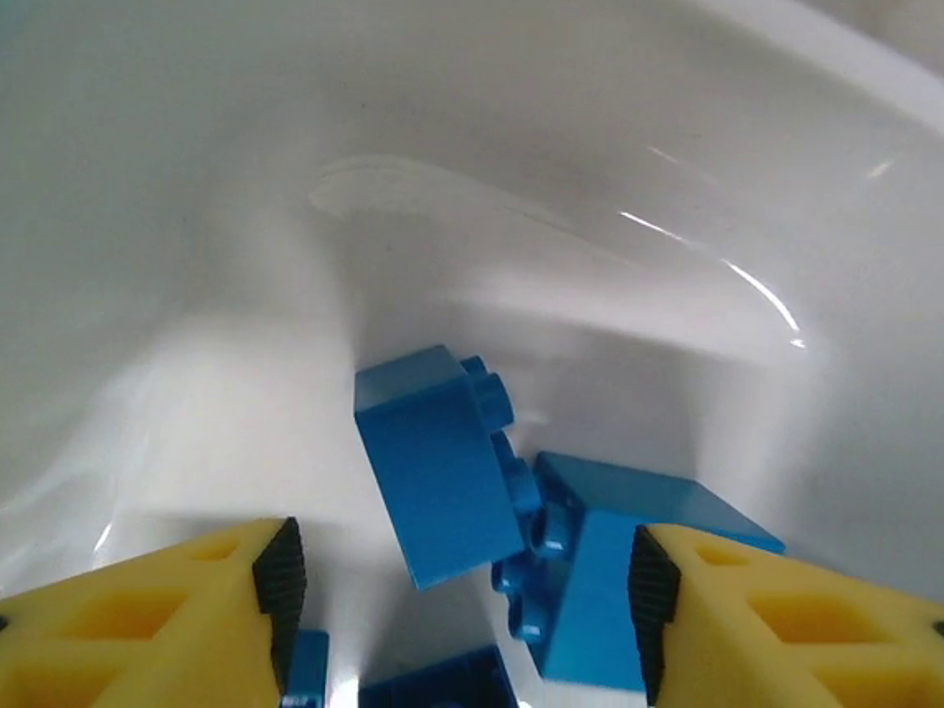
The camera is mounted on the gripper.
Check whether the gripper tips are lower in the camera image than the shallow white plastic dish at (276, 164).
yes
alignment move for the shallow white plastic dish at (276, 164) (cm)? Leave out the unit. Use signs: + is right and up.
[-3.5, +4.5]
